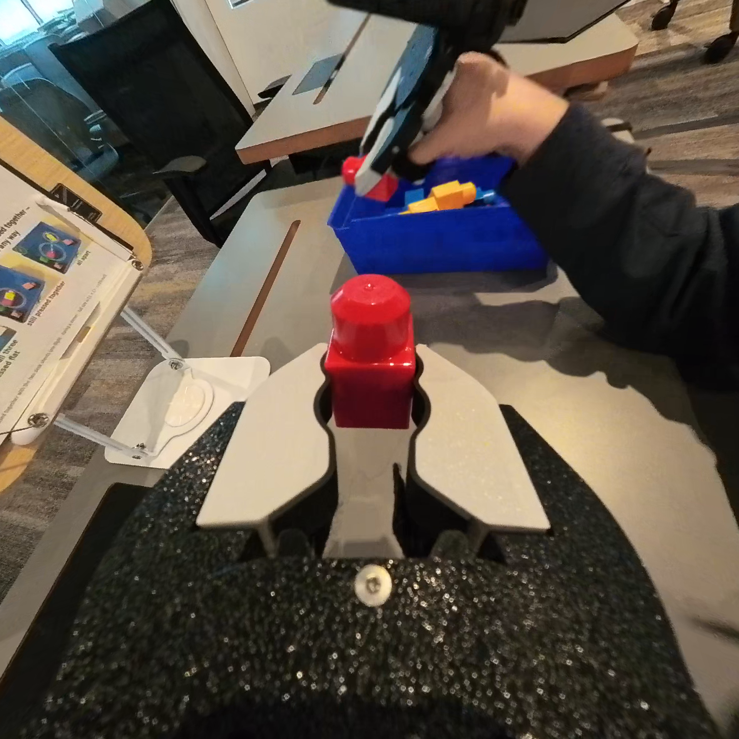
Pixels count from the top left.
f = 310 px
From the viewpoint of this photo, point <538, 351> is 34.7 cm away.
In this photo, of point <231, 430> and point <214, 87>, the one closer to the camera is point <231, 430>.
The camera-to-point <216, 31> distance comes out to 306.2 cm.
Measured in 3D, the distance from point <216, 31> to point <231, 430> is 471.9 cm.
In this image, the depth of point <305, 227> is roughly 62.1 cm.
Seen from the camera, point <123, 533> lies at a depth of 6.0 cm.
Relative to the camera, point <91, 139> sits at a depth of 257.9 cm.
